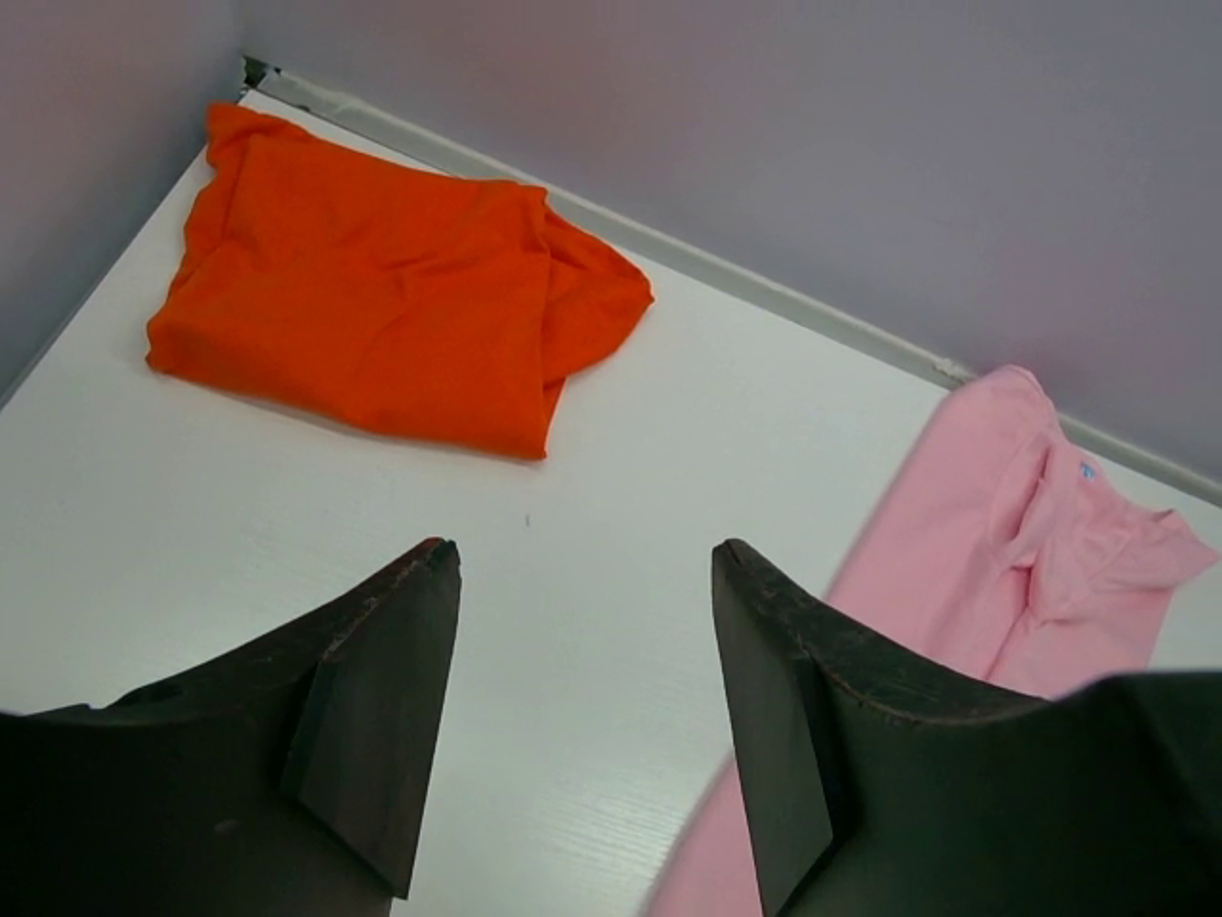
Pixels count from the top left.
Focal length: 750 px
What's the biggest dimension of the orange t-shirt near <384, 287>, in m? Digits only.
0.274
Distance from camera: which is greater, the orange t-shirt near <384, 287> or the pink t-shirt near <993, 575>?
pink t-shirt
